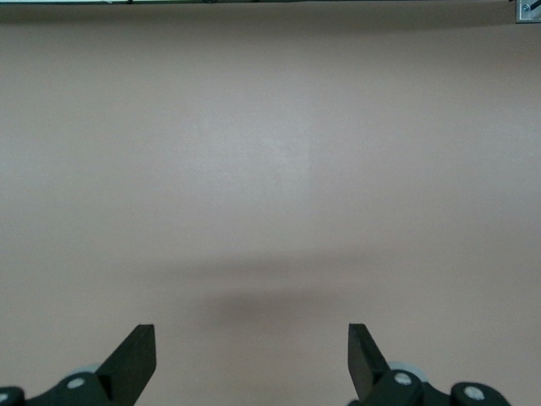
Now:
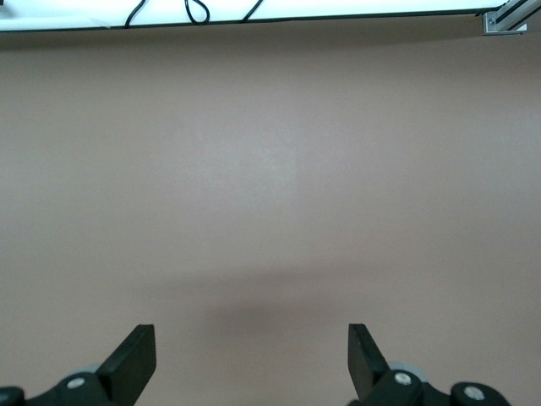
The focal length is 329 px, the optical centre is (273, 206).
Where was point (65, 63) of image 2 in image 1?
[63, 40]
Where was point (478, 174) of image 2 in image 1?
[500, 173]
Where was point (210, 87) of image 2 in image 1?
[218, 71]
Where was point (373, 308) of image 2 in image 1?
[383, 310]
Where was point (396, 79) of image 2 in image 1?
[418, 68]
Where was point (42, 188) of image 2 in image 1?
[38, 174]
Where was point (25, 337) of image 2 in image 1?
[20, 330]
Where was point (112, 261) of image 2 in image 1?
[112, 254]
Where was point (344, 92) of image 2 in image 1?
[362, 81]
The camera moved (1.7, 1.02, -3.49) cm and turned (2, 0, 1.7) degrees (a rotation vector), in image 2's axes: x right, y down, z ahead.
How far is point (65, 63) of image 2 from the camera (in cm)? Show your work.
In image 1: (63, 40)
Lens distortion: small
Corrected for the turn = (63, 40) rotated by (-2, 0, -1.7) degrees = (62, 60)
Parallax in x = 62 − 65 = -3 px, too small to triangulate
Estimated depth ≈ 61.5 cm
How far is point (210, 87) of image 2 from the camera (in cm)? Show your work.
In image 1: (218, 71)
Lens distortion: small
Corrected for the turn = (218, 71) rotated by (-2, 0, -1.7) degrees = (215, 86)
Parallax in x = 215 − 210 = 5 px, too small to triangulate
Estimated depth ≈ 62.3 cm
